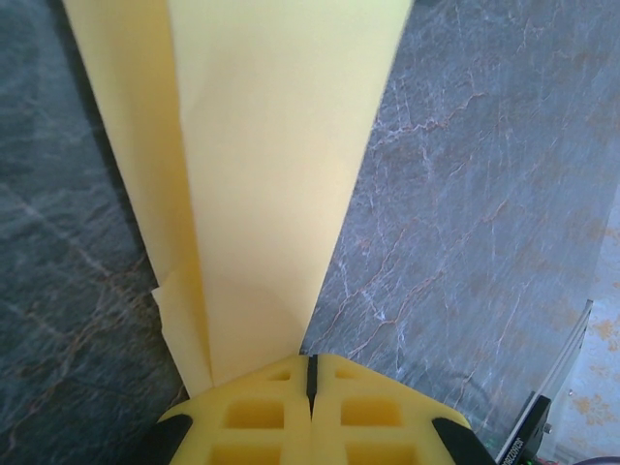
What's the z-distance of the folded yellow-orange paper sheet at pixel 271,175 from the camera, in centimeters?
Approx. 7.0 cm
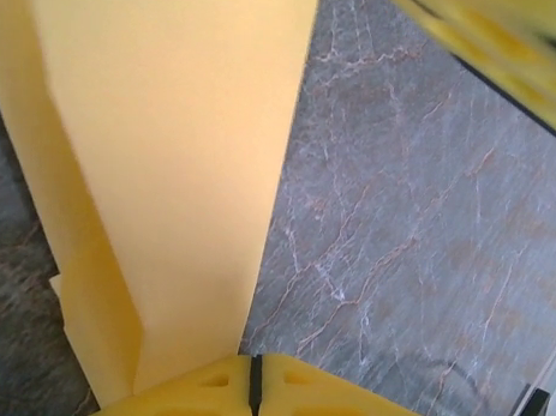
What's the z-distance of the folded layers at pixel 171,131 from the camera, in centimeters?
Approx. 6.7 cm
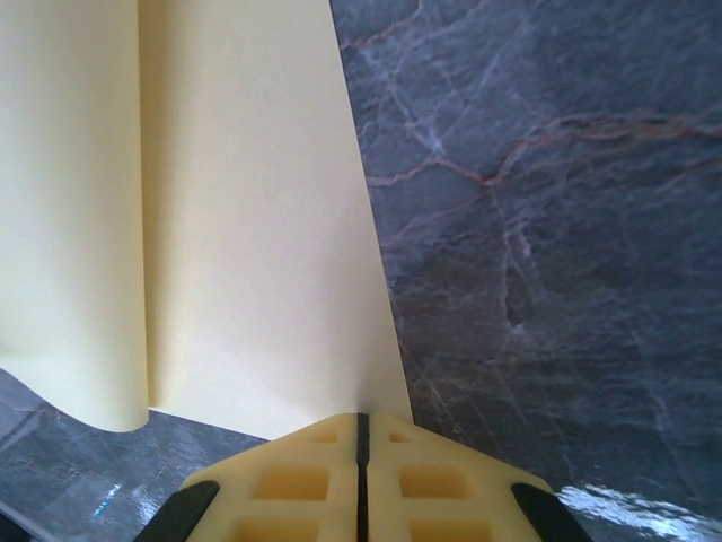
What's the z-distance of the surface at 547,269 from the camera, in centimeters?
Approx. 6.2 cm
